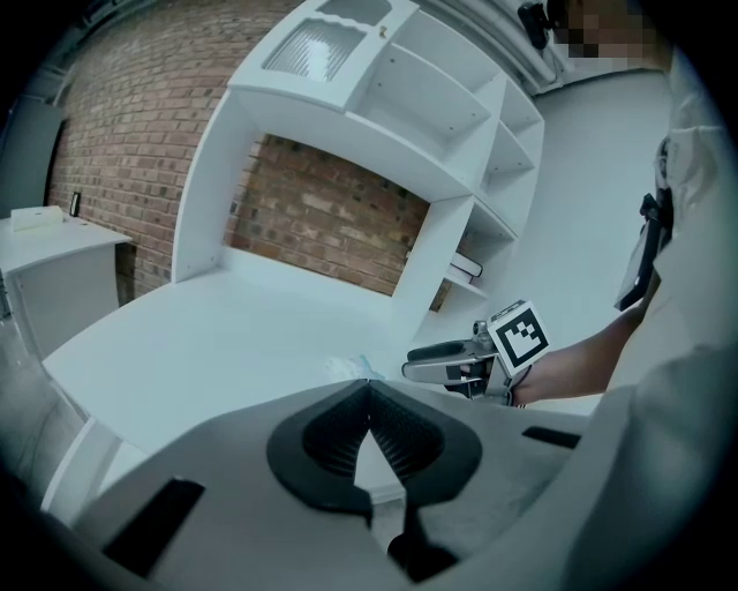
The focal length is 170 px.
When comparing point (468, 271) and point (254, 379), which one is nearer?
point (254, 379)

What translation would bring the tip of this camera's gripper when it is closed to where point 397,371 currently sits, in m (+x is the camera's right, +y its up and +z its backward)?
(0.061, -0.128, -0.277)

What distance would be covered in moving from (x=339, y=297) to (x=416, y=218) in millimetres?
475

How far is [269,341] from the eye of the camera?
1.039 feet

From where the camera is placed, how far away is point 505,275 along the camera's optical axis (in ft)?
1.784

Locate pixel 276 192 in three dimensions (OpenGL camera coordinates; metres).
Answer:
(-0.342, 0.381, -0.553)

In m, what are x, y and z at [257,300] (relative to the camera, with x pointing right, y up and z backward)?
(-0.308, -0.019, -0.441)

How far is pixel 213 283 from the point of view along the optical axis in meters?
0.409

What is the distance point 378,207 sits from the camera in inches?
26.15

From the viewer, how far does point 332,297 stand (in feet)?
2.158

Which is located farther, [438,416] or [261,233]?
[261,233]

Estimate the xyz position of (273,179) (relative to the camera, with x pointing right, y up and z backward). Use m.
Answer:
(-0.349, 0.427, -0.535)

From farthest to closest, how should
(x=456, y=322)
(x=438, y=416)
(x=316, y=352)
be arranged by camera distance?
1. (x=456, y=322)
2. (x=316, y=352)
3. (x=438, y=416)

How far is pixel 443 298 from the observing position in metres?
0.803

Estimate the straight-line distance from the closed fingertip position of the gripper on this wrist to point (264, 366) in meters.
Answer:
0.242

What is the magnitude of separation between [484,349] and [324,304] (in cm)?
51.6

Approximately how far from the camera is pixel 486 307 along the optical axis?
1.929 ft

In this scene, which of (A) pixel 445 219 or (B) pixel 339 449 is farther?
(A) pixel 445 219

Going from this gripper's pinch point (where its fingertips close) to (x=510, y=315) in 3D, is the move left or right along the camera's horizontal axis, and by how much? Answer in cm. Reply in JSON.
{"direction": "right", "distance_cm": 16.0}

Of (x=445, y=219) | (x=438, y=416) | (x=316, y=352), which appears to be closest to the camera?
(x=438, y=416)

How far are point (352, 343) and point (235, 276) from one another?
46.1 cm

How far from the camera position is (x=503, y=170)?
0.574 metres

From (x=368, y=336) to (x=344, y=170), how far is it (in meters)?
0.612

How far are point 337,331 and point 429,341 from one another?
0.366 m

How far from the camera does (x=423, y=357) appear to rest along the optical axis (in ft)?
0.940

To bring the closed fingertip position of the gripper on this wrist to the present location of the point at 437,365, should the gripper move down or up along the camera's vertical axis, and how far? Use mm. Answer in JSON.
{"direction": "down", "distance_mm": 38}

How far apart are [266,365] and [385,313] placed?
0.533 meters
